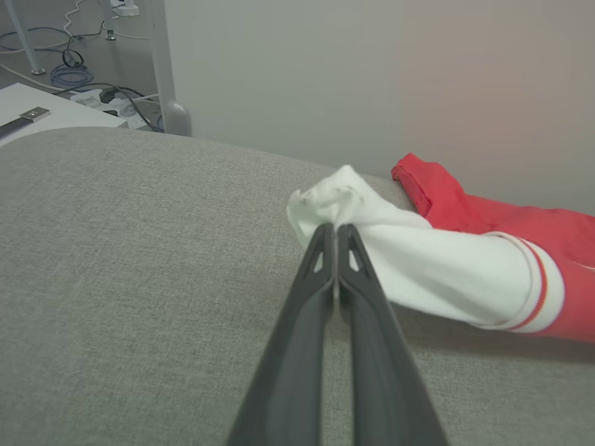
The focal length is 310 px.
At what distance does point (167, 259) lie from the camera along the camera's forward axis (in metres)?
0.189

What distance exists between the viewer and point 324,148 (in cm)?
52.4

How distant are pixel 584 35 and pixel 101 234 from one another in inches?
21.49

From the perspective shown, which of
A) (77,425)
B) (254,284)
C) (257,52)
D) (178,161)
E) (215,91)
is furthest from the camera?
(215,91)

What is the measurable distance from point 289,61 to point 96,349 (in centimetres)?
41.4

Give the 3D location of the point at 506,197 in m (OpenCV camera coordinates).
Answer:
(0.377, -0.046, 0.513)

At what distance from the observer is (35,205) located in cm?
20.9

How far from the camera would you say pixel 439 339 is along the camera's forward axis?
0.175 meters

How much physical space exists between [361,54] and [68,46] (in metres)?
1.251

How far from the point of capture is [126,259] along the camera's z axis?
18.6cm

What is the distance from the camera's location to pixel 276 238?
0.211 metres

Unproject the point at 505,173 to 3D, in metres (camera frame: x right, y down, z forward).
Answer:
(0.355, -0.085, 0.483)

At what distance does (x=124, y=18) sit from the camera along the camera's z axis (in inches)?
55.88

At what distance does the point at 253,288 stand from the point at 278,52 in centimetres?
37.2

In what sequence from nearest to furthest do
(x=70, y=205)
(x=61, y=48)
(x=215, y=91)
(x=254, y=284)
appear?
(x=254, y=284) < (x=70, y=205) < (x=215, y=91) < (x=61, y=48)

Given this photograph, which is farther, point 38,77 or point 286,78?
point 38,77

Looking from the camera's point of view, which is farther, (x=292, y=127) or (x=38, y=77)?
(x=38, y=77)

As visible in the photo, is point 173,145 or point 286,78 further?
point 286,78

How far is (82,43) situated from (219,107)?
108.2cm

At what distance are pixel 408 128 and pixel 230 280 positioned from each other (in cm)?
39.9

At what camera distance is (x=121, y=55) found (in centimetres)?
117.1

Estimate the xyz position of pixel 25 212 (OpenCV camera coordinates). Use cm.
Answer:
(-17.5, -0.7, 20.4)

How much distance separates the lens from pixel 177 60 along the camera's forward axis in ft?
1.534
